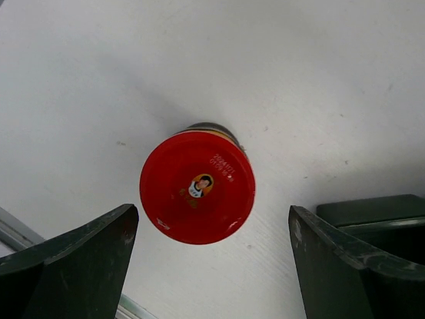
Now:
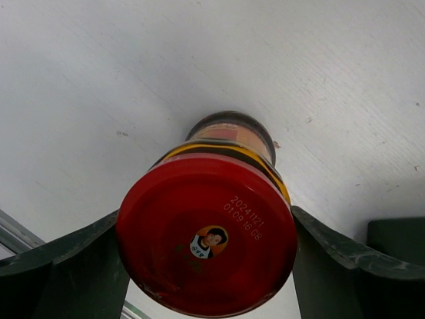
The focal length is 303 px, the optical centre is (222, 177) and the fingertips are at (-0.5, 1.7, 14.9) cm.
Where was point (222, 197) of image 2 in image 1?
[208, 154]
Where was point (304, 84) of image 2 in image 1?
[260, 102]
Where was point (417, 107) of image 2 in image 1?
[342, 118]
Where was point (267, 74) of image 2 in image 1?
[233, 96]
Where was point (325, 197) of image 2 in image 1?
[283, 188]
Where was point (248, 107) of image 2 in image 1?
[220, 120]
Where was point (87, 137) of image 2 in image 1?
[91, 148]
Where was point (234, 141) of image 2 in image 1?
[213, 129]
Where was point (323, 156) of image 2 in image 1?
[279, 156]
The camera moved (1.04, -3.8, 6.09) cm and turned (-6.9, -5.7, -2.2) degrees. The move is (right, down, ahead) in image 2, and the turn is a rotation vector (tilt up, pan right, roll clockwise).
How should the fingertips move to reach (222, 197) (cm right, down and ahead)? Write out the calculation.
Match in image 1: (208, 154)
Lens distortion: small
With the camera's turn undone = (208, 154) rotated by (6.9, 5.7, 2.2) degrees = (240, 117)
Shift in y = 117 − 197 = -80 px
Pixels from centre = 117 − 177 = -60 px
Depth = (focal length × move down − pixels from centre × move ahead) / shift = (303 × (-3.8) − (-60) × 6.09) / (-80) = (-1151.4 − (-365.4)) / (-80) = -786 / (-80) = 9.8 cm
Right of the camera = (x − centre x) × depth / focal length = (222 − 222) × 9.8 / 303 = 0.0 cm
Down from the camera = (y − centre y) × depth / focal length = (197 − 177) × 9.8 / 303 = 0.6 cm
From the fingertips = (right, down, depth) − fingertips = (0.0, 0.6, 9.8) − (-0.5, 1.7, 14.9) = (0.5, -1.1, -5.1) cm
Would closing now pinch that exact spot? no
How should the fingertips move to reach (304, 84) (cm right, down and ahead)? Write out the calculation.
Match in image 1: (260, 102)
Lens distortion: small
With the camera's turn undone = (260, 102) rotated by (6.9, 5.7, 2.2) degrees = (297, 62)
Shift in y = 62 − 84 = -22 px
Pixels from centre = 62 − 177 = -115 px
Depth = (focal length × move down − pixels from centre × move ahead) / shift = (303 × (-3.8) − (-115) × 6.09) / (-22) = (-1151.4 − (-700.35)) / (-22) = -451.05 / (-22) = 20.5 cm
Right of the camera = (x − centre x) × depth / focal length = (304 − 222) × 20.5 / 303 = 5.5 cm
Down from the camera = (y − centre y) × depth / focal length = (84 − 177) × 20.5 / 303 = -6.3 cm
From the fingertips = (right, down, depth) − fingertips = (5.5, -6.3, 20.5) − (-0.5, 1.7, 14.9) = (6.0, -8.0, 5.6) cm
Would closing now pinch that exact spot? no
